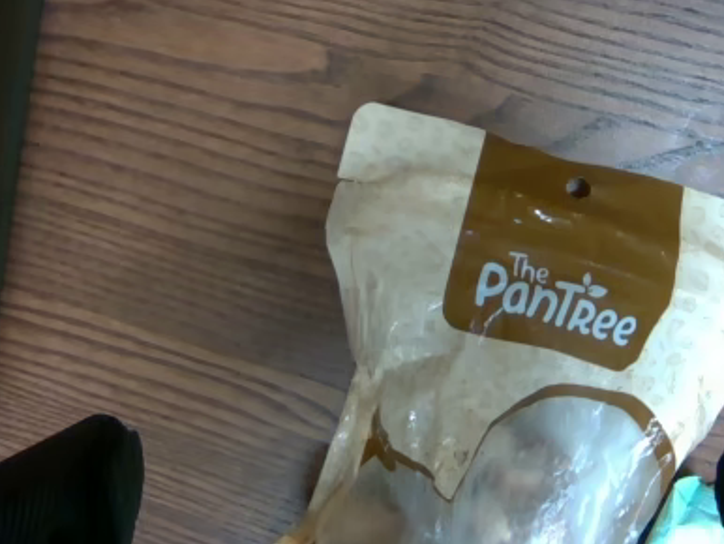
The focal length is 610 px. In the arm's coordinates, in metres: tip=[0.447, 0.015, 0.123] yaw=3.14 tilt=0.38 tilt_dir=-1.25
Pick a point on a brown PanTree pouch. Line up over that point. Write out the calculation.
Brown PanTree pouch: pixel (563, 289)
Going straight down, the gripper lands at: (455, 325)
Gap right in the picture ≈ 0.032 m
Gap up in the picture ≈ 0.011 m
Picture right, in the arm's axes = (cos(yaw), sin(yaw)) = (cos(3.14), sin(3.14)) = (-1.000, 0.002)
Picture up, in the arm's axes = (-sin(yaw), cos(yaw)) = (-0.002, -1.000)
Move = gap right × picture right + gap up × picture up = 0.032 × (-1.000, 0.002) + 0.011 × (-0.002, -1.000) = (-0.032, -0.011) m
New position = tip + move = (0.447, 0.015) + (-0.032, -0.011) = (0.415, 0.004) m
Length of the move = √((-0.032)² + (-0.011)²) = 0.034 m
Lined up before moving (within 0.02 m)? 0.034 ≥ 0.02, so no
